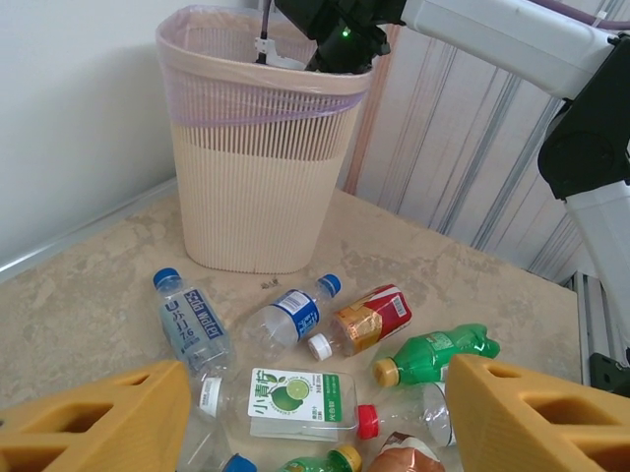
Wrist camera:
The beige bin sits 42.1 cm from the camera.
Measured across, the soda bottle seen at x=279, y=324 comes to 5.3 cm.
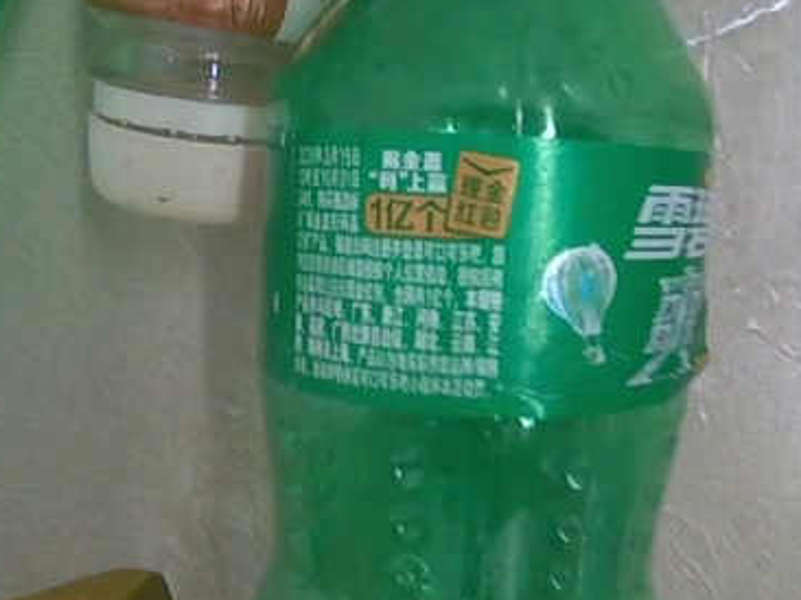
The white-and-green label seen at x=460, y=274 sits 9.3 cm from the camera.
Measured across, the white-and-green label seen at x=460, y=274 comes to 3.0 cm.
